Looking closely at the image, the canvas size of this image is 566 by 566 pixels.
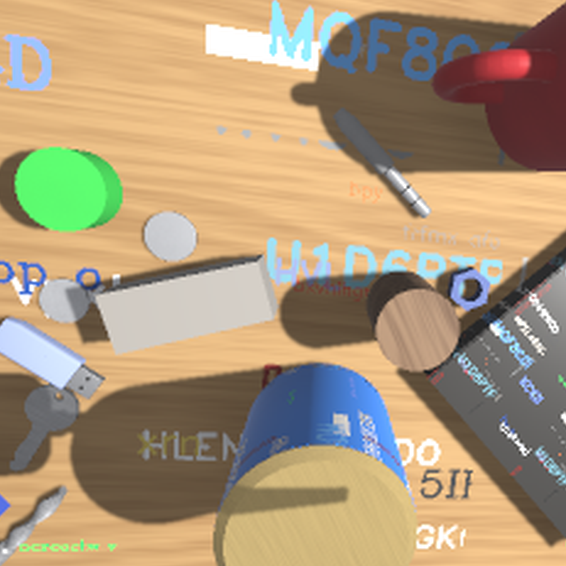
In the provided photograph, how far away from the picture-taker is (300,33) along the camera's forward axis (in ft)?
0.952

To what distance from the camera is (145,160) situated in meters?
0.305

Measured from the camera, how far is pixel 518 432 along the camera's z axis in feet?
0.954

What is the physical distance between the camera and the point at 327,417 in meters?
0.235

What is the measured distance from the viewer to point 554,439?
290 mm

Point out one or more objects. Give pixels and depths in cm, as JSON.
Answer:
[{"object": "coin", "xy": [170, 236], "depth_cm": 30.7}, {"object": "nut", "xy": [471, 300], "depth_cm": 29.5}, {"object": "USB stick", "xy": [45, 356], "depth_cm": 31.4}, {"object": "plug", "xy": [378, 158], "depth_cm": 28.6}, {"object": "block", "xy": [187, 305], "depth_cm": 28.3}, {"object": "cylinder", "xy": [412, 322], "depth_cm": 24.8}]

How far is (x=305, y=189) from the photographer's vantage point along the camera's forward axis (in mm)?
301

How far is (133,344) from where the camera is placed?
288 millimetres
